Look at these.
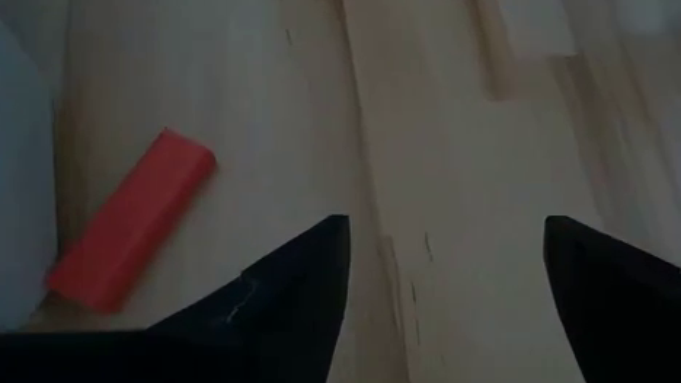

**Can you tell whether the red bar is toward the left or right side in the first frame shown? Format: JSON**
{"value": "left"}

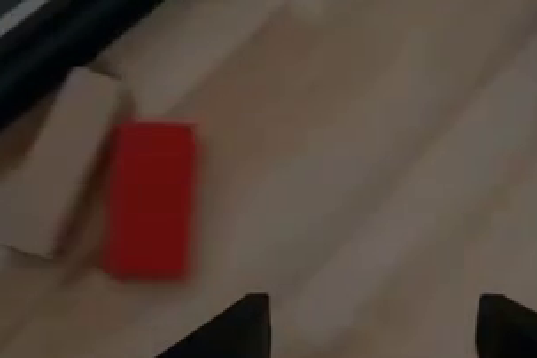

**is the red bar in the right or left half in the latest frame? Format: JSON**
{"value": "left"}

